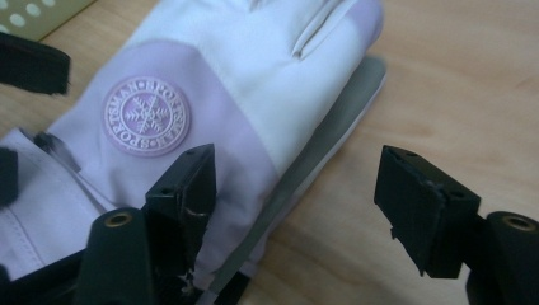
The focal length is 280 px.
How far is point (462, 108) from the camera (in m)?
0.164
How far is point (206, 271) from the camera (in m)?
0.087
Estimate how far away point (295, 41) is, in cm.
10.0
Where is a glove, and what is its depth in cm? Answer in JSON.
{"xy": [226, 74], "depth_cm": 9.4}
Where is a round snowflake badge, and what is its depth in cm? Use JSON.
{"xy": [146, 111], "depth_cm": 8.7}
